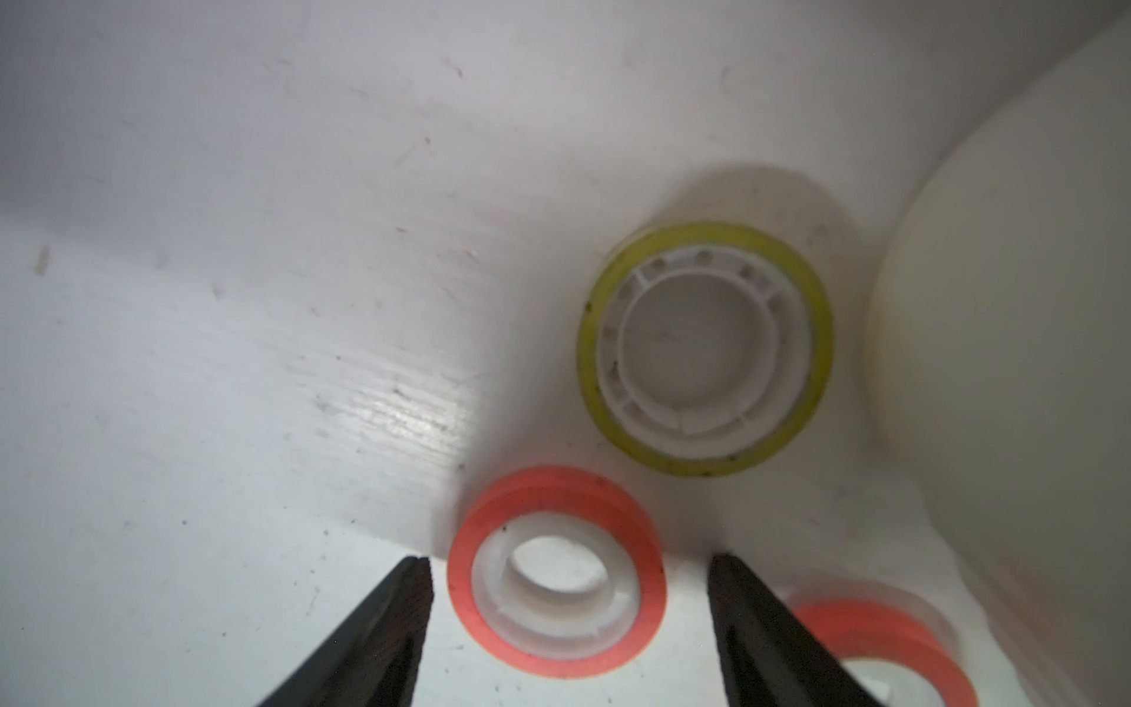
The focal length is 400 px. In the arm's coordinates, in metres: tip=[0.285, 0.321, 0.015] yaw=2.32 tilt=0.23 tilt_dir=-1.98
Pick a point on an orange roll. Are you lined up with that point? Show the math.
Orange roll: pixel (490, 525)
Spot straight below the gripper: (570, 559)
Offset right in the image ≈ -0.018 m
Offset up in the image ≈ 0.013 m
Image right, in the arm's axes = (cos(yaw), sin(yaw)) = (cos(2.32), sin(2.32)) = (-0.681, 0.732)
Image up, in the arm's axes = (-sin(yaw), cos(yaw)) = (-0.732, -0.681)
Move = offset right × image right + offset up × image up = -0.018 × (-0.681, 0.732) + 0.013 × (-0.732, -0.681) = (0.003, -0.022) m
Goal = tip + move = (0.285, 0.321) + (0.003, -0.022) = (0.288, 0.299) m
Distance to move = √(0.003² + (-0.022)²) = 0.022 m
Lined up (within 0.02 m)? 0.022 ≥ 0.02, so no
